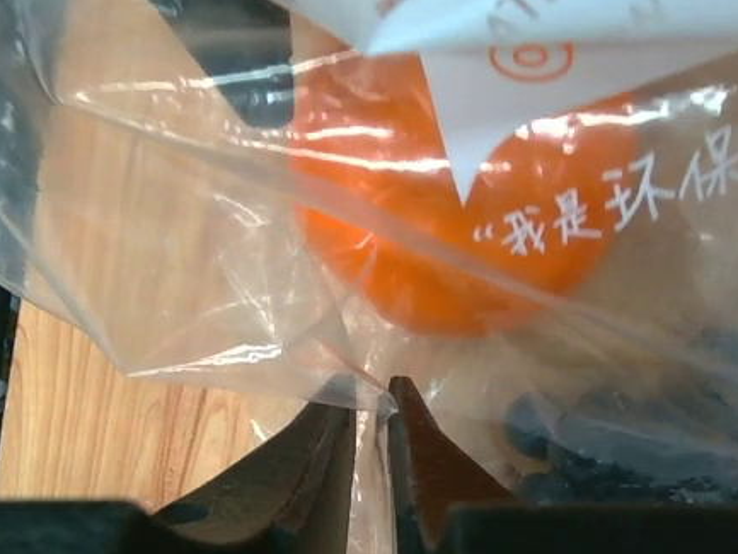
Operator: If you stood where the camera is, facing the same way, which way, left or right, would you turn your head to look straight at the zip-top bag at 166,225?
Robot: left
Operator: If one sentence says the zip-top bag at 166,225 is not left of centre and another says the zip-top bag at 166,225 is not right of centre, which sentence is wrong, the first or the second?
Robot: the first
